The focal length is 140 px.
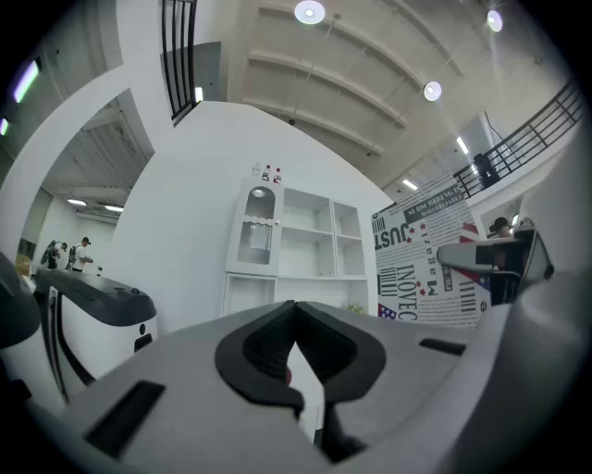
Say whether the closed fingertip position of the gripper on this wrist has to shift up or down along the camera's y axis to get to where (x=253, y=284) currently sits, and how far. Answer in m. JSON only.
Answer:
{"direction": "down", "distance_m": 0.296}

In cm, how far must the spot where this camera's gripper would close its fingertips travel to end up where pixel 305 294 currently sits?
102.0

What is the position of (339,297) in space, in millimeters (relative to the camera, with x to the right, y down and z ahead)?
(362, 536, 1124)

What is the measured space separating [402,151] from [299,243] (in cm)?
603.3

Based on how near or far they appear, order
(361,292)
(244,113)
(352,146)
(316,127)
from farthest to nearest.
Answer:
(352,146) → (316,127) → (244,113) → (361,292)

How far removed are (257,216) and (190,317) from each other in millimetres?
809

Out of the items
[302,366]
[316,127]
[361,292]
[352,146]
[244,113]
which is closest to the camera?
[302,366]

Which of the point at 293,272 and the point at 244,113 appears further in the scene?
the point at 244,113

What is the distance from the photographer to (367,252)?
1387 millimetres

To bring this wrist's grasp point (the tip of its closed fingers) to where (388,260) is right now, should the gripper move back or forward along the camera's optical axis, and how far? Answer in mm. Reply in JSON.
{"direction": "forward", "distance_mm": 108}

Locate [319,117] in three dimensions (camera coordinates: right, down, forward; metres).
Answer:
(0.783, -4.097, 3.976)

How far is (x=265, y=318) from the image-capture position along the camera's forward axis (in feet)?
0.255

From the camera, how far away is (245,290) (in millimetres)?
911

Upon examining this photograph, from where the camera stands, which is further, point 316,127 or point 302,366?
point 316,127

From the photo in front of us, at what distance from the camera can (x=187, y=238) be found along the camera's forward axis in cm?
87.4

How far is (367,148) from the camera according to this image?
4.917 m

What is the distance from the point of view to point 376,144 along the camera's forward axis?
470.6 centimetres

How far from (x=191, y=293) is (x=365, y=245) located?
5.241 feet

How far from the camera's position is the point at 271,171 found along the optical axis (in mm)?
1135

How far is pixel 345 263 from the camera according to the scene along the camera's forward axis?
49.19 inches

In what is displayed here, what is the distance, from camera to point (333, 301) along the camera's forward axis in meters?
1.097

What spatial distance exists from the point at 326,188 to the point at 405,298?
4.944ft

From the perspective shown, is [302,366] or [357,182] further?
[357,182]

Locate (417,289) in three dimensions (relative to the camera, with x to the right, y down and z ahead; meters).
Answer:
(0.172, 0.077, 0.157)

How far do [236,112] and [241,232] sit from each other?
2.070m

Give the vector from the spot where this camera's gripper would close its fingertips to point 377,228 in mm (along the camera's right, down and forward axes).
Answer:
(154, -68, 149)

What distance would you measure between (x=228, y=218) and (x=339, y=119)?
5.365 m
